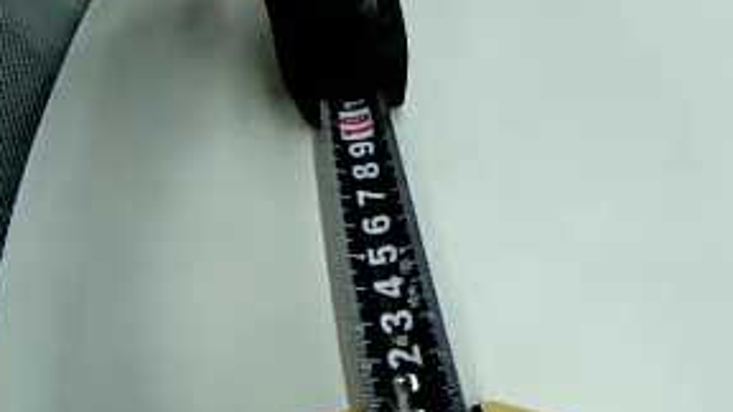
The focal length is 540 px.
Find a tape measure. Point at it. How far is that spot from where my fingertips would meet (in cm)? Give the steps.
Where the fingertips would meet: at (441, 404), depth: about 12.5 cm
Tape measure: at (393, 324), depth: about 12.8 cm
Forward = object depth - fingertip depth = 12.8 - 12.5 = 0.3 cm
Right of the fingertips: about -1.2 cm
Down from the fingertips: about -2.1 cm
Distance = sqrt(forward^2 + right^2 + down^2) = sqrt(0.3^2 + (-1.2)^2 + (-2.1)^2) = 2.4 cm
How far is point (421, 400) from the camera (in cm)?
11.4
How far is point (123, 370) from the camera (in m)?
0.135
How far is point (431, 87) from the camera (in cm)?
20.3
